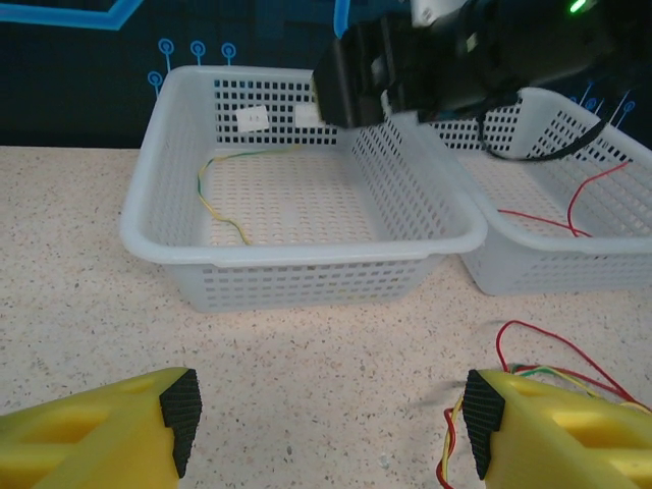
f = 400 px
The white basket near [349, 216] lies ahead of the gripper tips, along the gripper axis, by 352 millimetres.
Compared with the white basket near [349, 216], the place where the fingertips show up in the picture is lower.
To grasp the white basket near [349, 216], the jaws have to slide right.
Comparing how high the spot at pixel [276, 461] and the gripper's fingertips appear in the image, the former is lower.
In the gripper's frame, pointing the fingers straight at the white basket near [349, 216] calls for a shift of 20 millimetres to the right and 106 millimetres down.
